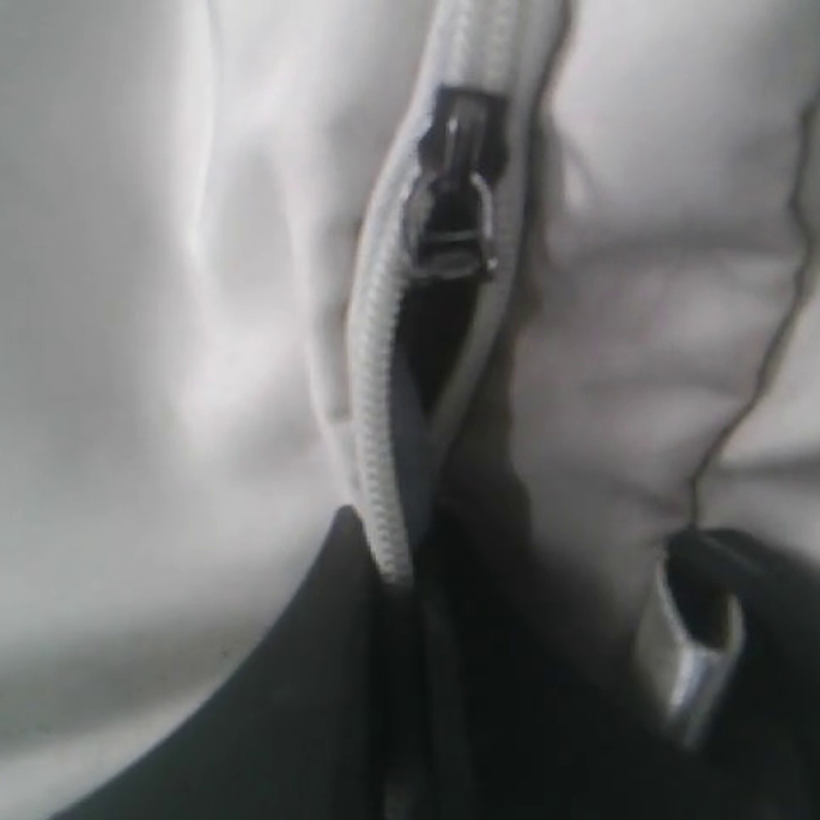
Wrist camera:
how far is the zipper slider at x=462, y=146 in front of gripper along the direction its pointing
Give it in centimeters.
0.7 cm

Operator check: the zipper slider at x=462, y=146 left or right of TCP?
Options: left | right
right

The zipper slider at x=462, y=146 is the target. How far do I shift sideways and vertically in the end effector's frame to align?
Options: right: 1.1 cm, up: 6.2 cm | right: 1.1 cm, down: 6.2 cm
right: 1.1 cm, up: 6.2 cm

